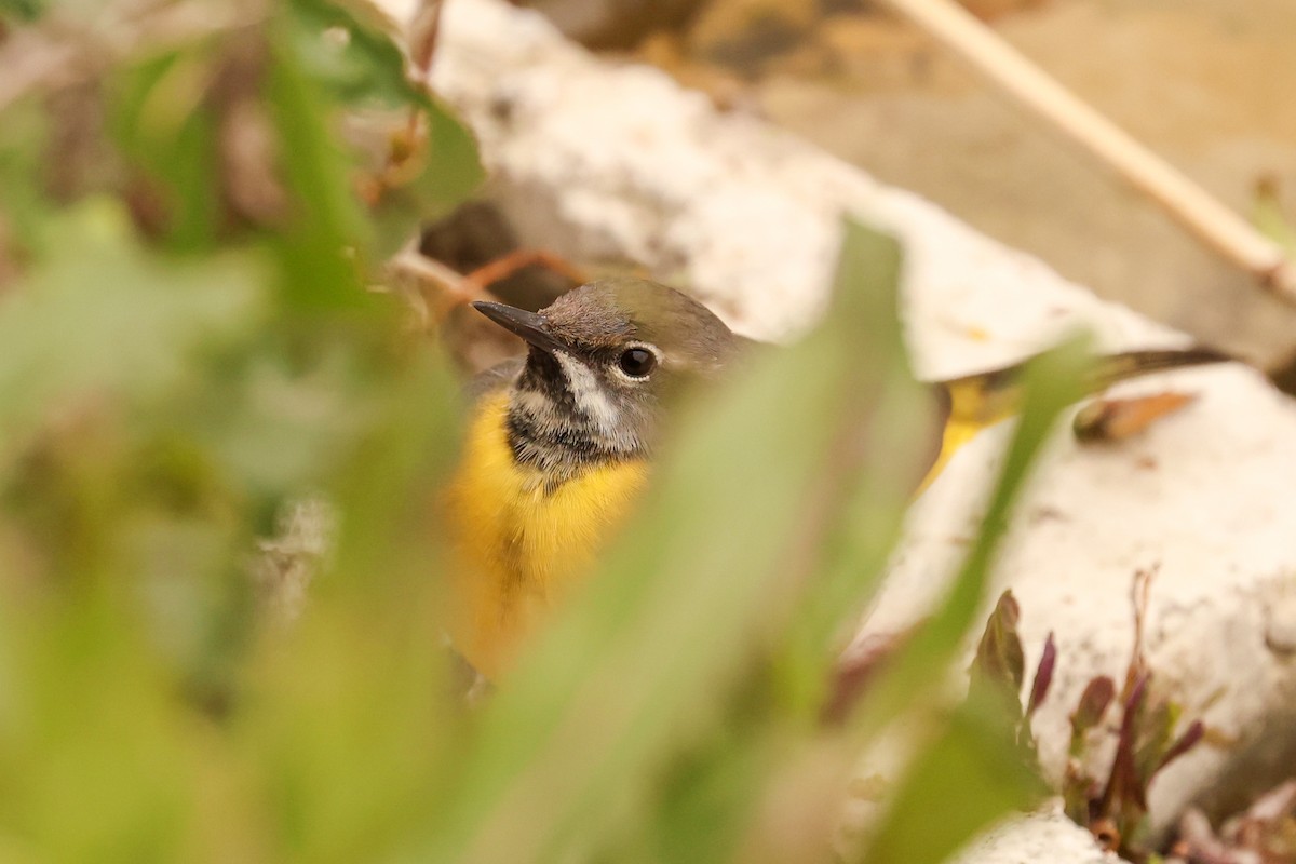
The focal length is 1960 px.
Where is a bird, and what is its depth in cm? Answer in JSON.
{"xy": [611, 433], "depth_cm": 31.9}
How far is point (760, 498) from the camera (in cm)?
14.7
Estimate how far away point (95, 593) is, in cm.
14.7
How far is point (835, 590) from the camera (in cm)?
15.1
